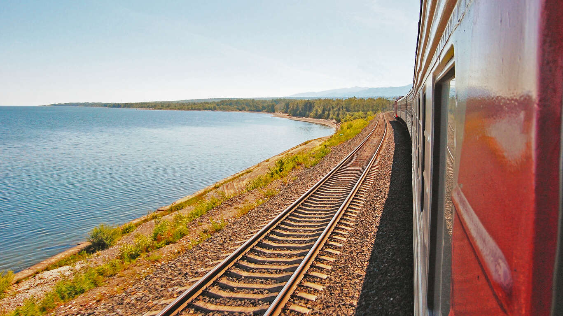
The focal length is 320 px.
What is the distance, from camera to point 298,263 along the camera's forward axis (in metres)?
6.02

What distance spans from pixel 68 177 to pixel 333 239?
1060 inches

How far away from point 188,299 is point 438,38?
5.01 metres

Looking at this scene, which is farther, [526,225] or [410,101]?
[410,101]

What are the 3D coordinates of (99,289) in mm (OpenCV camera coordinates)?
(-3637, 2643, 6352)

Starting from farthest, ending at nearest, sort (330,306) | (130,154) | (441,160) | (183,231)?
(130,154) → (183,231) → (330,306) → (441,160)

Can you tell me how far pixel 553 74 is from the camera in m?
0.42

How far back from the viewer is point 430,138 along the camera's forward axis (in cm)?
238

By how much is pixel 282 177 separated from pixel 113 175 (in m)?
18.5

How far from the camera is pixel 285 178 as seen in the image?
14086mm

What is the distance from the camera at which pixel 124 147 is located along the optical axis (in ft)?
145

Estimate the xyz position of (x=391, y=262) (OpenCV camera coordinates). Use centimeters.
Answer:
(196, 187, 566)

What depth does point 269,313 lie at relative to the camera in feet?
15.0

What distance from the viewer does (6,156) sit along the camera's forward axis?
125 feet

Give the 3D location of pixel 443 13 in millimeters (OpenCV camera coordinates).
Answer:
(791, -706, 1546)

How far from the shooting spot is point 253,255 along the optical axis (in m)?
6.54

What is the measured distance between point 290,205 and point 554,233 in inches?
342

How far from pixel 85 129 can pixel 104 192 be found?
7008 centimetres

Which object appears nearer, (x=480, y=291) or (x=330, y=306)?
(x=480, y=291)

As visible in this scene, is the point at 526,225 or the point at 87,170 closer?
the point at 526,225

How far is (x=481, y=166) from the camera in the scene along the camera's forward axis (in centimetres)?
76

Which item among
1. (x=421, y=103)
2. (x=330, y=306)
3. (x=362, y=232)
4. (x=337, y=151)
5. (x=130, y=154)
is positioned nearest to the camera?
(x=421, y=103)

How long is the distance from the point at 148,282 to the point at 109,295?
0.80 meters
